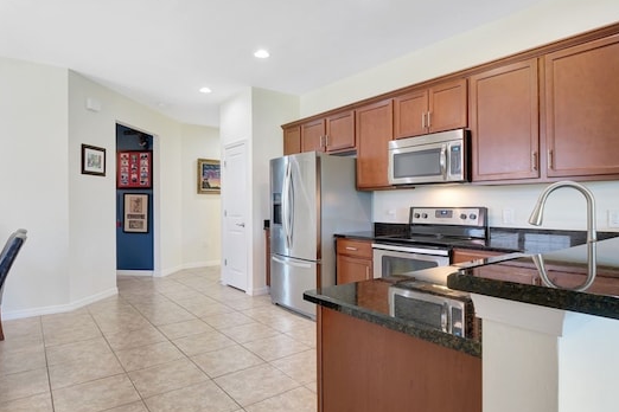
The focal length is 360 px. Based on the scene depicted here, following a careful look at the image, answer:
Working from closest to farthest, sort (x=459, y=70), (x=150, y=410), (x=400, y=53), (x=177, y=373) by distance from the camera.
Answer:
(x=150, y=410) < (x=177, y=373) < (x=459, y=70) < (x=400, y=53)

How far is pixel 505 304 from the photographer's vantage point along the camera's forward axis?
586 mm

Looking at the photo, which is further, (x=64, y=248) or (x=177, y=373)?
(x=64, y=248)

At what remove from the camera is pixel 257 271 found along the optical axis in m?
4.68

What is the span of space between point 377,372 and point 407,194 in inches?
115

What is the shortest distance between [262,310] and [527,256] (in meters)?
3.50

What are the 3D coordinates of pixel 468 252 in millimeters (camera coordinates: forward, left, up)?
(2635, -1149, -339)

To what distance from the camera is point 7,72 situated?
3.66 metres

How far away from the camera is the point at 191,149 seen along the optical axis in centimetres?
655

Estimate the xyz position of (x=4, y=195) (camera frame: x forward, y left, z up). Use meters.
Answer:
(3.62, 3.12, 0.10)

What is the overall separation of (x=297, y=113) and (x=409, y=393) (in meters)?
4.59

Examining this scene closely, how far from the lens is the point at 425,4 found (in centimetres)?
278

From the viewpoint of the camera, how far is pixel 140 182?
6.09 meters

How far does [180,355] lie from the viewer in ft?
9.15

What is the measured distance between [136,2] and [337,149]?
7.75ft

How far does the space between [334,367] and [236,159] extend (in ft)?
13.7

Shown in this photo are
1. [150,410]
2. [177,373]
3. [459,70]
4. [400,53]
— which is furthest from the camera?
[400,53]

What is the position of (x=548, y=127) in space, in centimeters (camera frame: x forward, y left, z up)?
(252, -164, 54)

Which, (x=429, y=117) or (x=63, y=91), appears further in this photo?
(x=63, y=91)

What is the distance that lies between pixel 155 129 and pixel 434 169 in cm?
457

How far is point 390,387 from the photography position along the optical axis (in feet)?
3.28

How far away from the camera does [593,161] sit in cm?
232
